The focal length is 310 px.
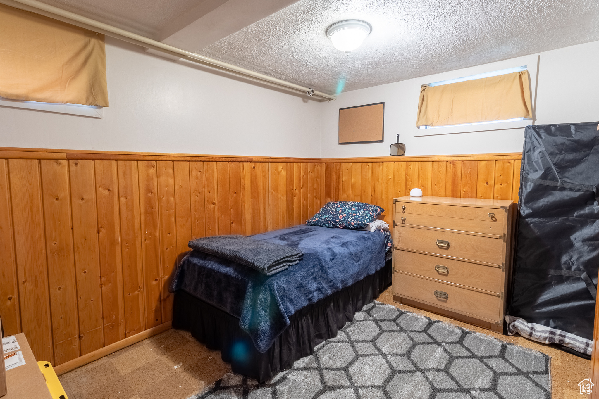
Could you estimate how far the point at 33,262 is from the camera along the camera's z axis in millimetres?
1749

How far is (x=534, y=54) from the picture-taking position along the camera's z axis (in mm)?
2426

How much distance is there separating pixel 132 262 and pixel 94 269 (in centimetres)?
23

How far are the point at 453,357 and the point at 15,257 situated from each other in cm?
259

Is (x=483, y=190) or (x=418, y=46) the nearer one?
(x=418, y=46)

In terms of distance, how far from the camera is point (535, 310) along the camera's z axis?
86.7 inches

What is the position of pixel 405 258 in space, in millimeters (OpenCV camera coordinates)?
(896, 501, 2648)

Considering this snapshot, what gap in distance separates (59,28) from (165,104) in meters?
0.70

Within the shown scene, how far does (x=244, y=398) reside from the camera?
5.36ft

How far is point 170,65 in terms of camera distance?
2295 mm

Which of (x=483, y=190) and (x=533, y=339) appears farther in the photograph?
(x=483, y=190)

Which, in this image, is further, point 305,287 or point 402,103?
point 402,103

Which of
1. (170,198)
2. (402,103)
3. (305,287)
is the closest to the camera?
(305,287)

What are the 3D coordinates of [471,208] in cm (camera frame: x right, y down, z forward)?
(125, 7, 229)

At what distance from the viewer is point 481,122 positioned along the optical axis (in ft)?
8.82

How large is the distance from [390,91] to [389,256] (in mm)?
1672

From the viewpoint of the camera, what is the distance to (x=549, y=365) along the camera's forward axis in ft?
6.11

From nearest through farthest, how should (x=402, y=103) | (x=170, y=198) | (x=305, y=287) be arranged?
1. (x=305, y=287)
2. (x=170, y=198)
3. (x=402, y=103)

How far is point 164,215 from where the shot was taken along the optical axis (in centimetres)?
228

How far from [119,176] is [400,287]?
92.1 inches

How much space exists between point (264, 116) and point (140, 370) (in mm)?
2274

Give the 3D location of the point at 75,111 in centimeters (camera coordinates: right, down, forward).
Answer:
(-135, -53, 188)

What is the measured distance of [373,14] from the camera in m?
1.81
